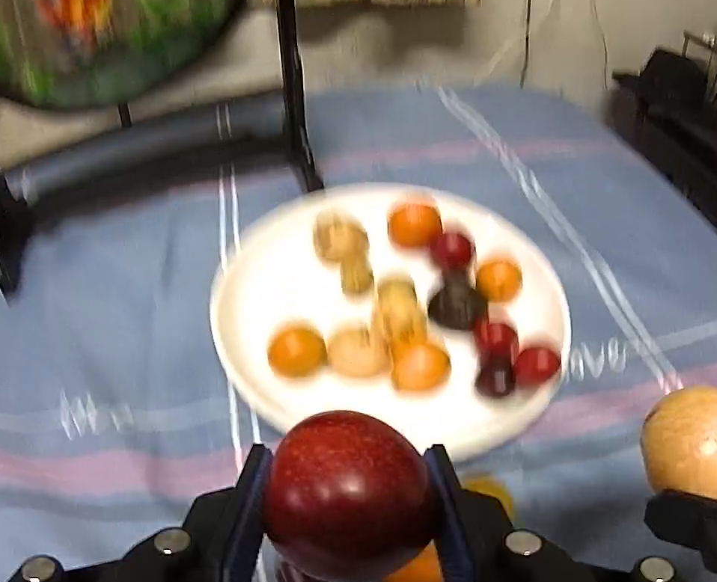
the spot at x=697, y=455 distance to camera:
10 centimeters
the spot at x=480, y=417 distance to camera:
27 centimeters
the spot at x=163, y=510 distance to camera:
23 centimeters
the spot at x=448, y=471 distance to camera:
10 centimeters
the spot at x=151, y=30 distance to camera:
34 centimeters
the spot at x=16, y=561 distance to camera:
20 centimeters
